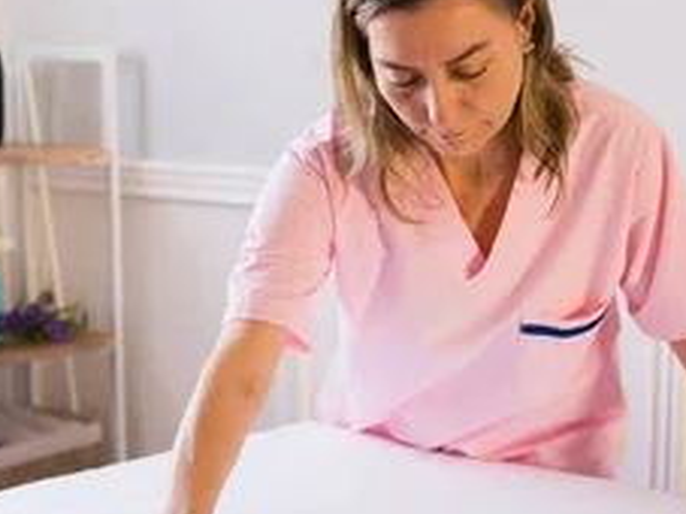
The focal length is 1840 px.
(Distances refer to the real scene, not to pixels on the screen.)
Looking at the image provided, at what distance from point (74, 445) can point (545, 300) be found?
1.38m

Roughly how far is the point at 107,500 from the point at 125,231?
4.56ft

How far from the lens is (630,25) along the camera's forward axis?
8.59 ft

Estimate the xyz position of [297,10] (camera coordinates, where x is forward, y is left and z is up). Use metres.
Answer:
(2.98, 0.07, 0.39)

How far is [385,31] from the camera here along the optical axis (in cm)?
181

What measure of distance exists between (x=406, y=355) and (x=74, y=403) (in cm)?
144

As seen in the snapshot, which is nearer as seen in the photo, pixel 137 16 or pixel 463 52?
pixel 463 52

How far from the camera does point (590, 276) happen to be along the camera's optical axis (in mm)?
2021

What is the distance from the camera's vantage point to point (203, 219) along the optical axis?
125 inches

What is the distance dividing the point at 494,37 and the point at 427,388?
1.45 feet

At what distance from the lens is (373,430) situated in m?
2.17

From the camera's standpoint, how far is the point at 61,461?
332 centimetres

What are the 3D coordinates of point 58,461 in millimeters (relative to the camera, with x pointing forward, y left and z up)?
(3318, 515, -369)

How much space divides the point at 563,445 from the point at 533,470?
72mm

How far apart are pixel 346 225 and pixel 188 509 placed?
0.41 metres

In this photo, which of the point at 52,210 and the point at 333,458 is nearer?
the point at 333,458

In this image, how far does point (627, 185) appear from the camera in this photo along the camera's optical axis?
6.55 ft

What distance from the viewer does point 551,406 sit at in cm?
206

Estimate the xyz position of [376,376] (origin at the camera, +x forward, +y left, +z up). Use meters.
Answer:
(2.11, -0.04, -0.14)

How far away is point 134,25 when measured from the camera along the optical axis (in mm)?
3215
